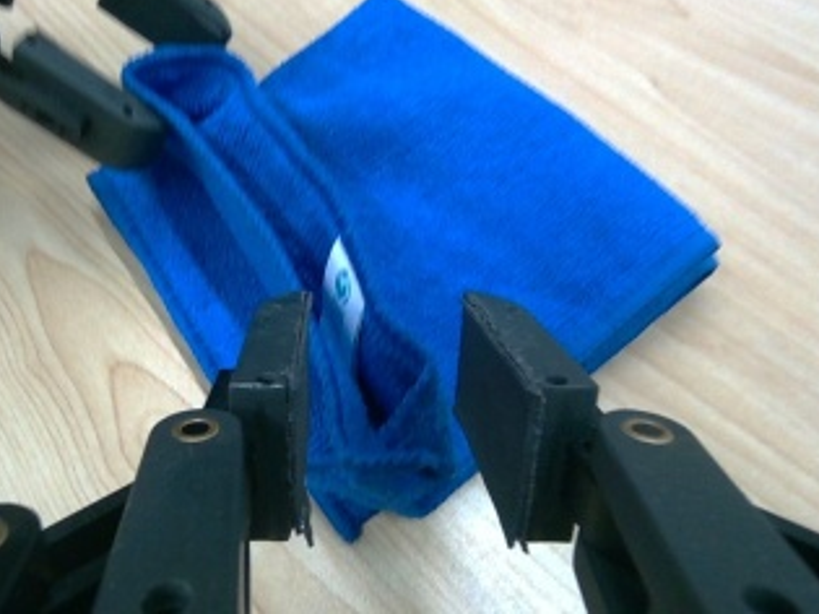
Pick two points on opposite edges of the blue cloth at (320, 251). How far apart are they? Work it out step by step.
Real span ≈ 13.5 cm
Endpoints: (197, 357), (518, 84)
Span in the image = √((518 − 197)² + (357 − 84)²) = 421 px
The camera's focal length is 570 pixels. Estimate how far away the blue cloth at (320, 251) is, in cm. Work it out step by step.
Distance = focal length × real span / span in the image = 570 × 13.5 / 421 = 18.3 cm
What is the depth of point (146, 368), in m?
0.166
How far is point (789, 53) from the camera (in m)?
0.235
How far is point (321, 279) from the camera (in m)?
0.149
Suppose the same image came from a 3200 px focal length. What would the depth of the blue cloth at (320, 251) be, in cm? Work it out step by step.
Distance = focal length × real span / span in the image = 3200 × 13.5 / 421 = 102.6 cm
